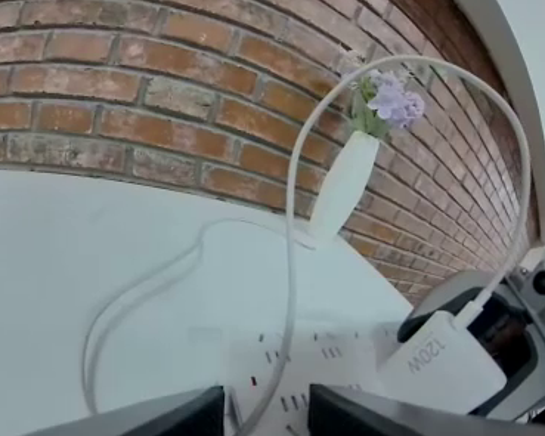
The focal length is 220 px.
Distance between the white vase at pixel column 352, row 173 and the surface at column 437, row 359 please
I need it in centimeters.
35.1 cm
Quick sanity check: the white vase at pixel column 352, row 173 more than 80 cm out from the camera? Yes or no?
no
Which one is farther, camera-wise: the surface at column 104, row 121 or the surface at column 437, row 359?
the surface at column 104, row 121
